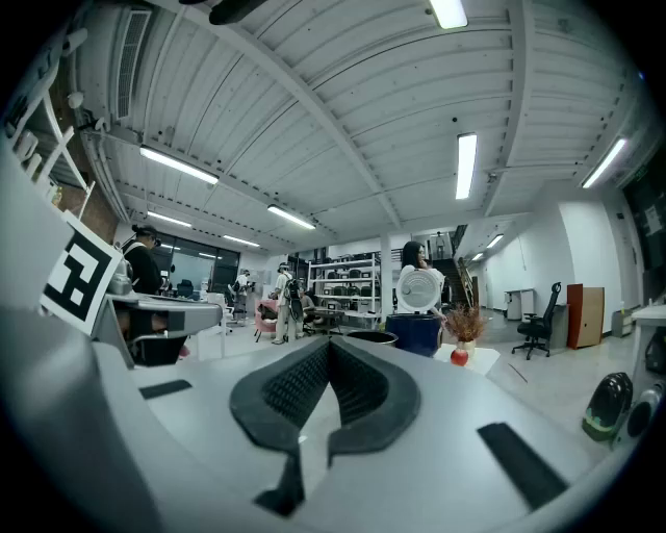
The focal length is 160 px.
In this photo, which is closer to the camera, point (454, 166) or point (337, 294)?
point (454, 166)

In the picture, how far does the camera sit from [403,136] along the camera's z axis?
1.518 m

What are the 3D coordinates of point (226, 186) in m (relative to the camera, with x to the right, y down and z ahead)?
(-1.799, -1.268, 2.237)

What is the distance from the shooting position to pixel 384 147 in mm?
1718

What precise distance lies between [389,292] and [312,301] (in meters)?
2.044

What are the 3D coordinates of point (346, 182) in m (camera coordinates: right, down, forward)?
(0.235, -1.326, 2.485)

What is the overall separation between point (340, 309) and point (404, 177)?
331.9cm

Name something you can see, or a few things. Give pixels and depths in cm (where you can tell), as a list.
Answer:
- small plant (464,325): 57.9 cm
- dark blue rice cooker (418,334): 60.1 cm
- dark inner pot (370,338)
- red apple (460,357): 47.8 cm

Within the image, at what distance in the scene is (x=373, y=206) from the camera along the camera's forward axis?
10.379 ft

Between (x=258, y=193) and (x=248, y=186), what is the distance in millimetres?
233

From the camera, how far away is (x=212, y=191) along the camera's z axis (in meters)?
2.543

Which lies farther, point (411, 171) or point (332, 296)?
point (332, 296)

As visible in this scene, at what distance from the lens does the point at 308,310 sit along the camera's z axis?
375.6 cm

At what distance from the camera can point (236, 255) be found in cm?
565.0

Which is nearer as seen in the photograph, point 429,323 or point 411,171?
point 429,323

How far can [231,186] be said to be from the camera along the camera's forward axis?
2268 mm

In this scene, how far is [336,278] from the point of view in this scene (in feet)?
13.785

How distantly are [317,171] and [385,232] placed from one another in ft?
7.704
